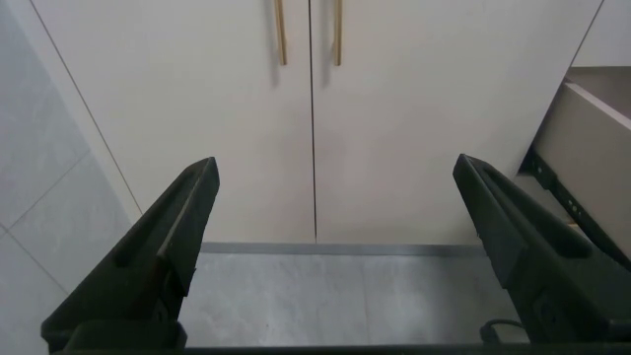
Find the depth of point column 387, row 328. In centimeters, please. About 77.1 centimeters
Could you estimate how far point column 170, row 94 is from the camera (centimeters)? About 56.4 centimeters
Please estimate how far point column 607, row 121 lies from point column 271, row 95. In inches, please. About 20.3 inches
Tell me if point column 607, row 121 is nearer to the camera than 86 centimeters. Yep
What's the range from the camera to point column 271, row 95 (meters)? About 0.559 meters
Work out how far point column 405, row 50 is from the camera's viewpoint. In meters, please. About 0.501 meters
